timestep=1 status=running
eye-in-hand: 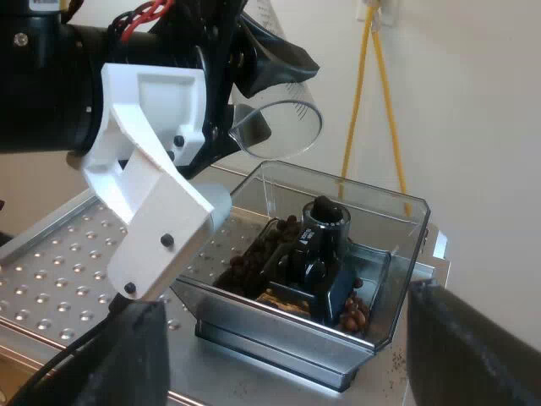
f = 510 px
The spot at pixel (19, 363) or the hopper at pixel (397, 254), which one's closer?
the spot at pixel (19, 363)

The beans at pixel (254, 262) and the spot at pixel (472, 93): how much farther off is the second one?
24.5in

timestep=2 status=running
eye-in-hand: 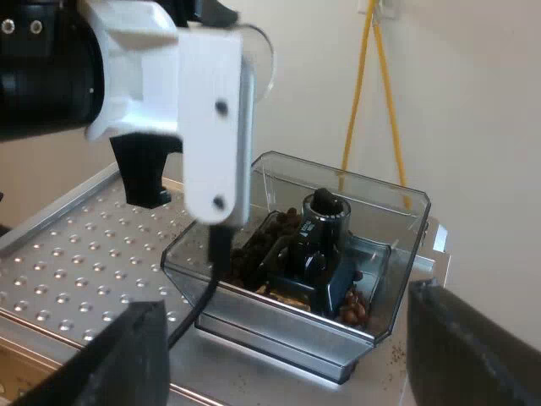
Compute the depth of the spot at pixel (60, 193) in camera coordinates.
61.0in

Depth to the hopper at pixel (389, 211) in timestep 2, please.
15.3in

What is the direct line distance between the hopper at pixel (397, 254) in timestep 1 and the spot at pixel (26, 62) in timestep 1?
10.5in

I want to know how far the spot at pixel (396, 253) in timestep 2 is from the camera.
14.5in

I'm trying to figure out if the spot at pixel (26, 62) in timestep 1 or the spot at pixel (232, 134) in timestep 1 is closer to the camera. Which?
the spot at pixel (26, 62) in timestep 1

